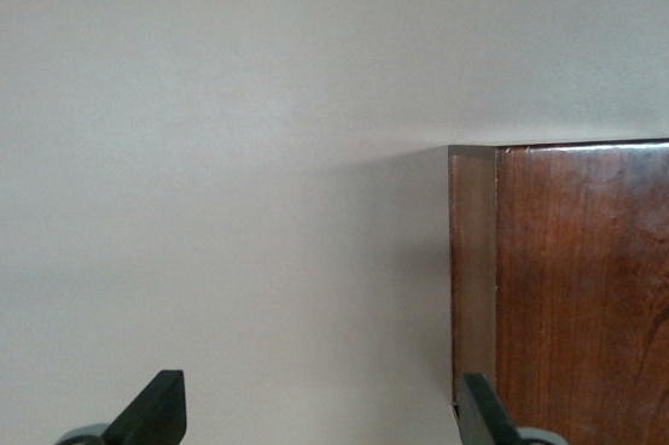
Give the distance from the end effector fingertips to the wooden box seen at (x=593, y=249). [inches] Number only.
11.6
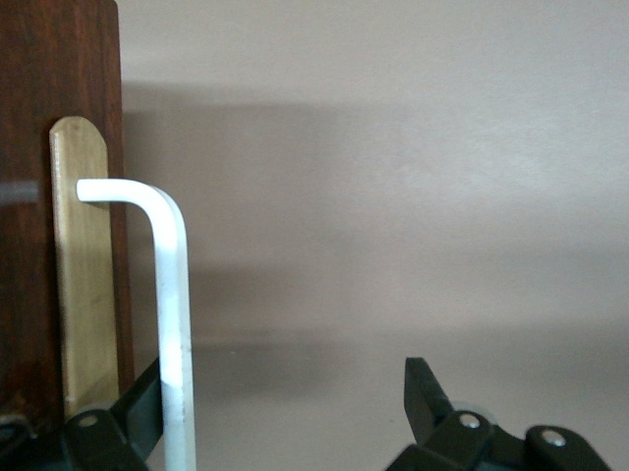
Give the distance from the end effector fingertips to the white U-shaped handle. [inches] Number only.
3.6
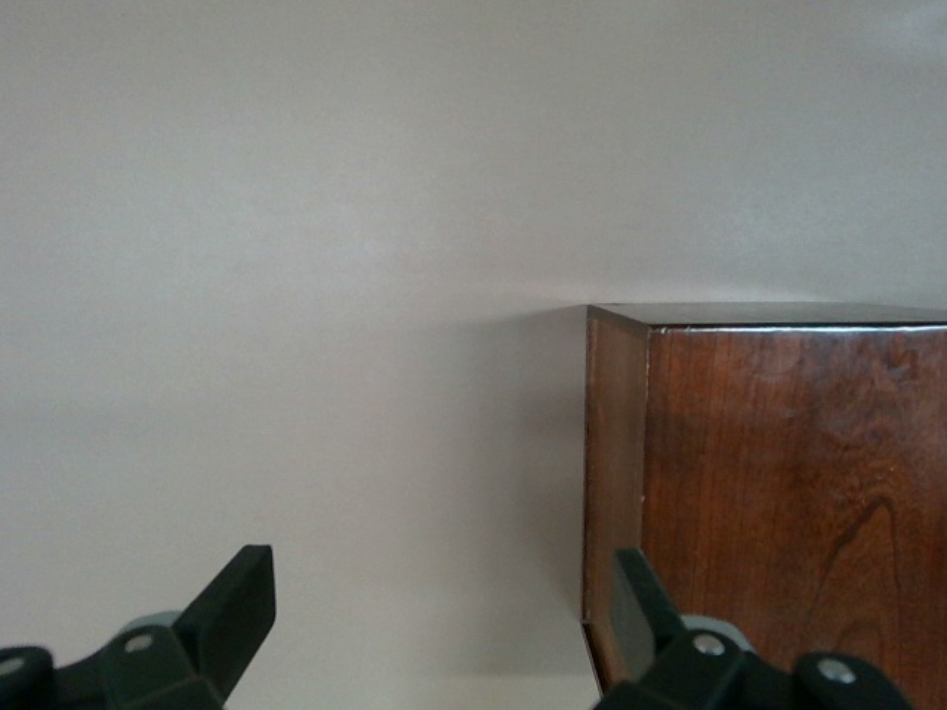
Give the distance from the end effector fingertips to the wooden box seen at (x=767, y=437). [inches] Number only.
11.2
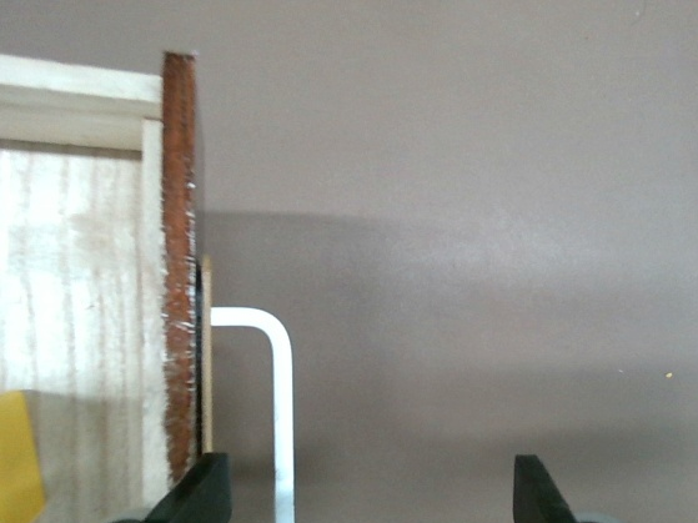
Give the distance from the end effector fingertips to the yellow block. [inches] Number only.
5.5
